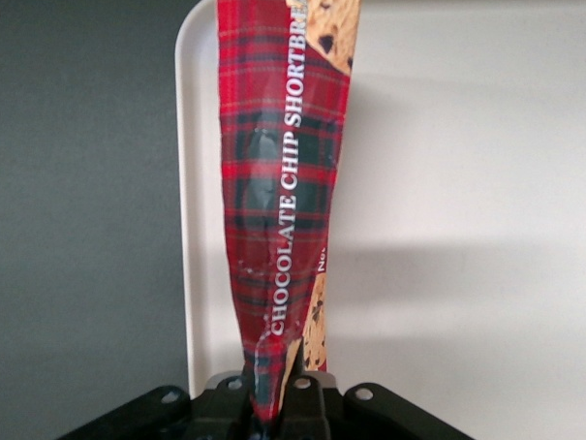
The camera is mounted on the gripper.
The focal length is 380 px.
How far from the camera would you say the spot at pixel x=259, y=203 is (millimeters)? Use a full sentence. From where the picture was taken, the spot at pixel x=259, y=203 is about 95 mm away.
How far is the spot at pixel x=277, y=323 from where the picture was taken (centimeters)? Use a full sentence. In camera coordinates, the spot at pixel x=277, y=323 has a depth of 10 cm.
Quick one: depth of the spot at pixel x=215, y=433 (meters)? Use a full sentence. The distance from the camera to the spot at pixel x=215, y=433 is 0.09 m.
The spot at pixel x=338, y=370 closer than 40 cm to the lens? yes
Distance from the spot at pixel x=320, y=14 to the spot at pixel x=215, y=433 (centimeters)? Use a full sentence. As the crow flies, the spot at pixel x=215, y=433 to the spot at pixel x=320, y=14 is 10 cm.
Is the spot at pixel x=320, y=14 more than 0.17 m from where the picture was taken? no
